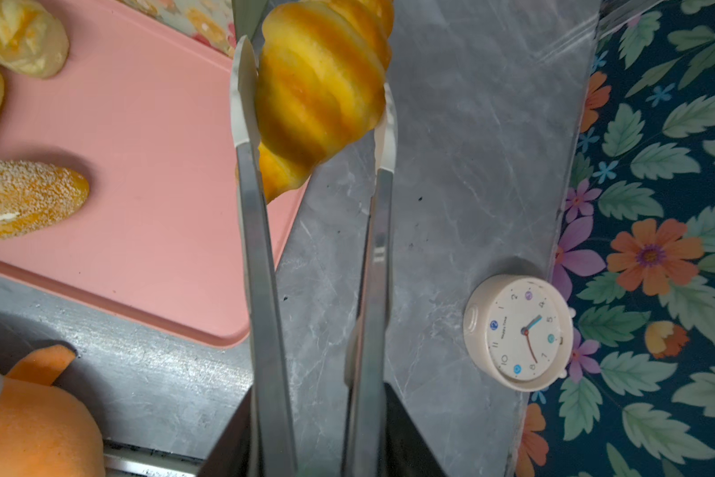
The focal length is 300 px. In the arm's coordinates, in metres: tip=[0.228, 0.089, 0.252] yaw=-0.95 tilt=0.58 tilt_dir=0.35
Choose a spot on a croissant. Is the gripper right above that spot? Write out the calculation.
Croissant: at (326, 50)
Where the gripper would land: (277, 295)
Error right in the image ≈ 0.011 m
Error up in the image ≈ 0.129 m
Image right, in the arm's axes = (cos(yaw), sin(yaw)) = (cos(-0.95), sin(-0.95)) = (0.582, -0.813)
Image up, in the arm's axes = (-sin(yaw), cos(yaw)) = (0.813, 0.582)
Move = error right × image right + error up × image up = 0.011 × (0.582, -0.813) + 0.129 × (0.813, 0.582) = (0.111, 0.066) m
Goal = tip + move = (0.228, 0.089) + (0.111, 0.066) = (0.339, 0.155) m
Length of the move = √(0.111² + 0.066²) = 0.129 m
Lined up (within 0.02 m)? 0.129 ≥ 0.02, so no
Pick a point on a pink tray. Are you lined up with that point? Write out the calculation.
Pink tray: at (129, 119)
Where the gripper would land: (277, 295)
Error right in the image ≈ -0.153 m
Error up in the image ≈ 0.172 m
Image right, in the arm's axes = (cos(yaw), sin(yaw)) = (cos(-0.95), sin(-0.95)) = (0.582, -0.813)
Image up, in the arm's axes = (-sin(yaw), cos(yaw)) = (0.813, 0.582)
Move = error right × image right + error up × image up = -0.153 × (0.582, -0.813) + 0.172 × (0.813, 0.582) = (0.051, 0.224) m
Goal = tip + move = (0.228, 0.089) + (0.051, 0.224) = (0.279, 0.313) m
Length of the move = √(0.051² + 0.224²) = 0.230 m
Lined up (within 0.02 m)? 0.230 ≥ 0.02, so no
